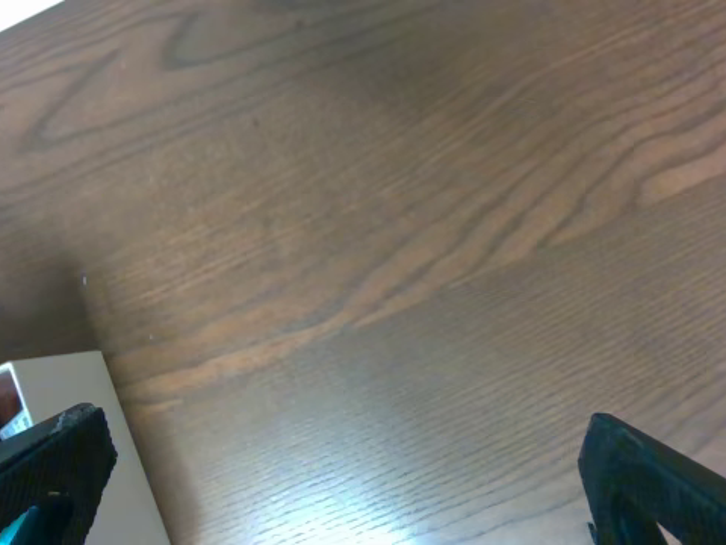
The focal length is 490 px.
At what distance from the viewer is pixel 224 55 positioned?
386 millimetres

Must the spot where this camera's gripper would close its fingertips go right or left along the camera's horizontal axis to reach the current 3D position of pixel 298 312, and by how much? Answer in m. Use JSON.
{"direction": "left", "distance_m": 0.043}

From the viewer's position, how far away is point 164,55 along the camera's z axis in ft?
1.277

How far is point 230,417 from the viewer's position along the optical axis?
36.1 cm

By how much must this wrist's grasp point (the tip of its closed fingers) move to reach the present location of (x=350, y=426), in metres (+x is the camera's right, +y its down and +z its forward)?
(-0.005, 0.076, 0.260)

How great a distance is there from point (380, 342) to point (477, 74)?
0.213 metres

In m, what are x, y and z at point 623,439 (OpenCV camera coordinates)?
(0.043, 0.028, 0.083)

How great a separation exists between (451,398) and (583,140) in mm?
210

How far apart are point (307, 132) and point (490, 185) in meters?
0.143

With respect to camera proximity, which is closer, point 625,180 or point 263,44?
point 625,180

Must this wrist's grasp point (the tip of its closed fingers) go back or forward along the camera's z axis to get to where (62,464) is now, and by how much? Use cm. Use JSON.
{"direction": "back", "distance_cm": 1.7}

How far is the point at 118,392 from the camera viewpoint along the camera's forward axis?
0.367 metres

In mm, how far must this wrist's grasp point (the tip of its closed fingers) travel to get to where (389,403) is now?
267

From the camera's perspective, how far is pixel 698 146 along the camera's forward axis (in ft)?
1.169

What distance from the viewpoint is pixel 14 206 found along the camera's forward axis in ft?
1.267

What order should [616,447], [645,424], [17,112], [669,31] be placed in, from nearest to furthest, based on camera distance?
[616,447]
[645,424]
[669,31]
[17,112]

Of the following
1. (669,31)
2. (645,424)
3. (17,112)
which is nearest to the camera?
(645,424)

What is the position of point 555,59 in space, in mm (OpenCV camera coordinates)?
(142, -158, 368)

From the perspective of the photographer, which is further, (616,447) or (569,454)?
(569,454)

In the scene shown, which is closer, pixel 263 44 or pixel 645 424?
pixel 645 424

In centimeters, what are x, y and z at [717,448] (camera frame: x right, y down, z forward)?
(23.7, 11.8, 33.9)

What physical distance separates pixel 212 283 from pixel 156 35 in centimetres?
21.1

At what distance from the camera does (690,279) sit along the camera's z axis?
34.9 centimetres

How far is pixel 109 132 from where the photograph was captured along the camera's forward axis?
386 mm

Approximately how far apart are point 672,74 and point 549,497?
312 millimetres

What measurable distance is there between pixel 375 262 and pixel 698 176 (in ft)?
0.770

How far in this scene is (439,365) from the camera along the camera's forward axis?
0.354 metres
